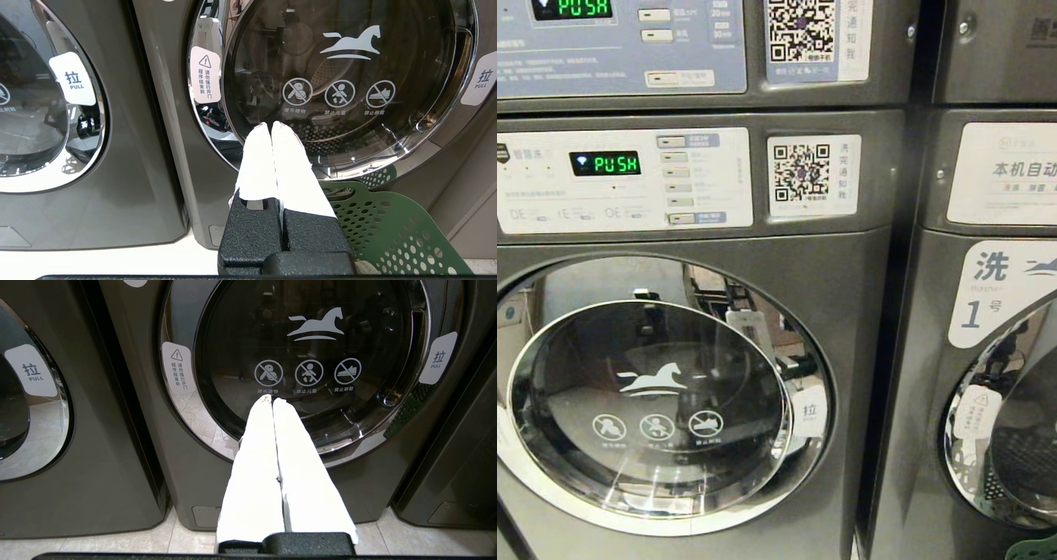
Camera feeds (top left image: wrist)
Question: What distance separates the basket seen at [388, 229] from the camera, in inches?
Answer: Around 25.8 in.

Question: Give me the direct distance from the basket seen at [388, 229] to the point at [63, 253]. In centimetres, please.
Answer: I'd say 97.2 cm.

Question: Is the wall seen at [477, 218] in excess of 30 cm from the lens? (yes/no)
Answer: Yes

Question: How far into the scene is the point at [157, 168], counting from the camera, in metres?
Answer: Roughly 0.626 m from the viewpoint.

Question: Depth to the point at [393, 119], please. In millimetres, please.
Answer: Its depth is about 495 mm.

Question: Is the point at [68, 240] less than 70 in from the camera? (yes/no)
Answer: Yes

